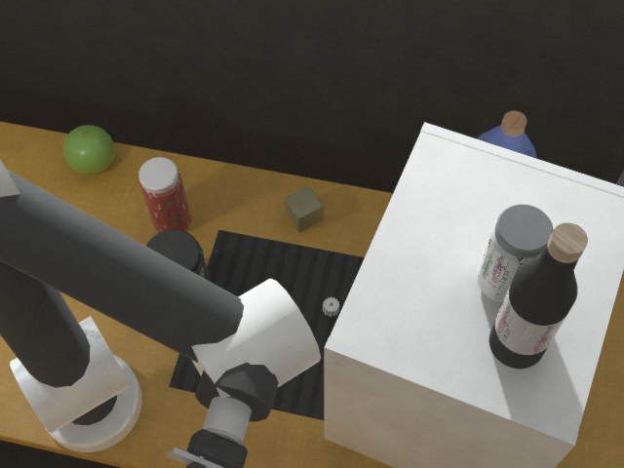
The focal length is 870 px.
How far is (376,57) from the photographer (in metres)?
1.56

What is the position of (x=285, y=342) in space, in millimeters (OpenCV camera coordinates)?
(-28, 115, 918)

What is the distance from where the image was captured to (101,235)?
0.88 meters

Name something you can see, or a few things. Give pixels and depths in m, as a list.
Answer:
- gear (331, 306): 1.312 m
- jar (512, 247): 0.854 m

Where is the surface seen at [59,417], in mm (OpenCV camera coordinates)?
(-322, 235, 1107)

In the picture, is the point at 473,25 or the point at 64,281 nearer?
the point at 64,281

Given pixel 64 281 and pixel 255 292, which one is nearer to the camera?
pixel 64 281

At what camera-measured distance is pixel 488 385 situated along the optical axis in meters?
0.91

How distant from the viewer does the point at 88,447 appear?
1.20m

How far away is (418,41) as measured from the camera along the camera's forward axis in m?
1.50

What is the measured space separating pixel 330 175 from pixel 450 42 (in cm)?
52.9

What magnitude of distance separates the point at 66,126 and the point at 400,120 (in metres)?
0.80

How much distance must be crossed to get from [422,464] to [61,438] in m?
0.50

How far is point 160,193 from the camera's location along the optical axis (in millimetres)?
1286

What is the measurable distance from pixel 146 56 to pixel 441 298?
0.98 metres

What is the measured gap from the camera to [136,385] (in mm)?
1240

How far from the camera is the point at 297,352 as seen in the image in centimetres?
92.7

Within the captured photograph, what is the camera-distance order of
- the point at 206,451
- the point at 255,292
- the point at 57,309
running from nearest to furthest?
the point at 206,451 < the point at 255,292 < the point at 57,309
